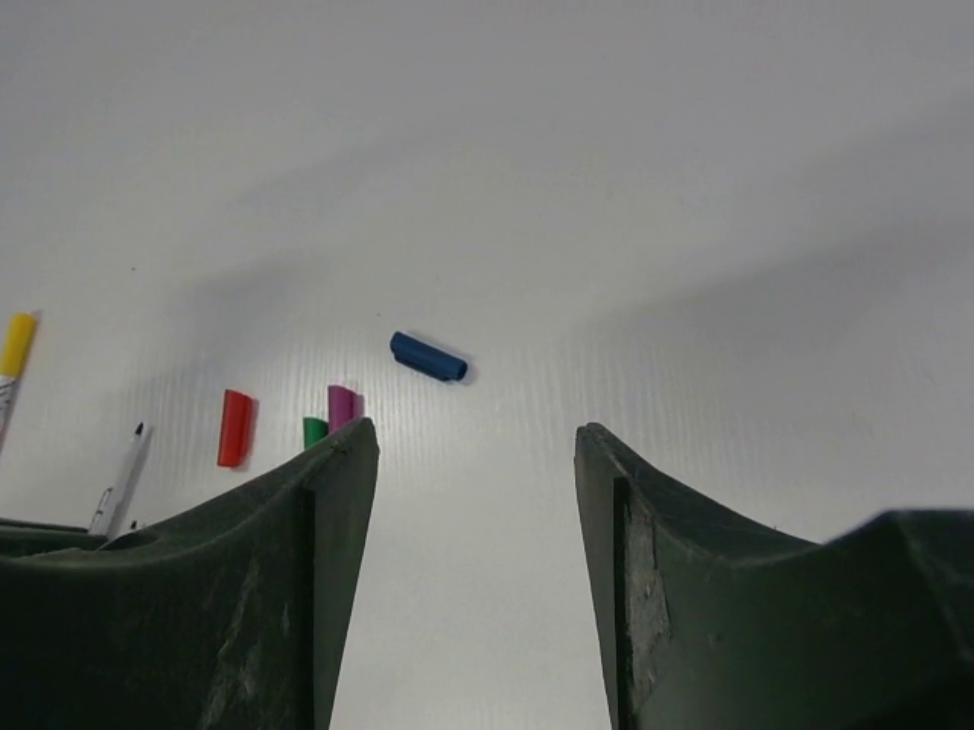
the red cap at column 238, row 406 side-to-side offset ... 14 cm left
